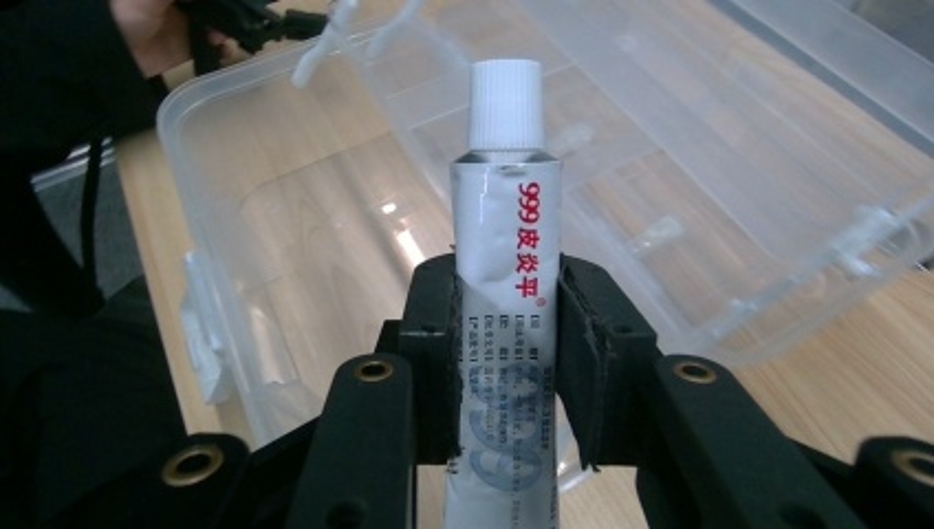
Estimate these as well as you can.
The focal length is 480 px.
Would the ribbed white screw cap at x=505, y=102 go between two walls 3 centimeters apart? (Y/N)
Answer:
Y
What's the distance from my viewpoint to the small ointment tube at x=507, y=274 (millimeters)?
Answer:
93 millimeters
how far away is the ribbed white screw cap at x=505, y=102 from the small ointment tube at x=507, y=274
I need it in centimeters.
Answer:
3 centimeters
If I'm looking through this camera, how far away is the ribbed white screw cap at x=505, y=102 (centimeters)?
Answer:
9 centimeters
